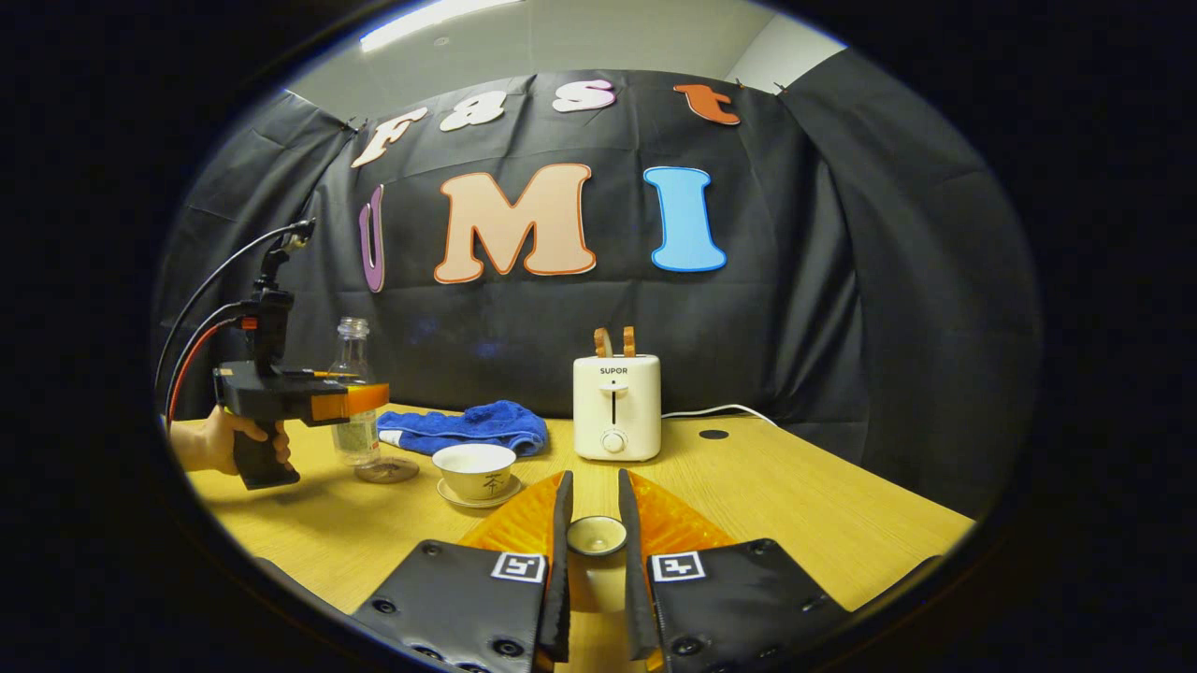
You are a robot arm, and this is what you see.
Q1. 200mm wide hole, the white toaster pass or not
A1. yes

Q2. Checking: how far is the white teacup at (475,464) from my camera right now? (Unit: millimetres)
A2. 290

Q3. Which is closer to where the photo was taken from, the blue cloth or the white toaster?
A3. white toaster

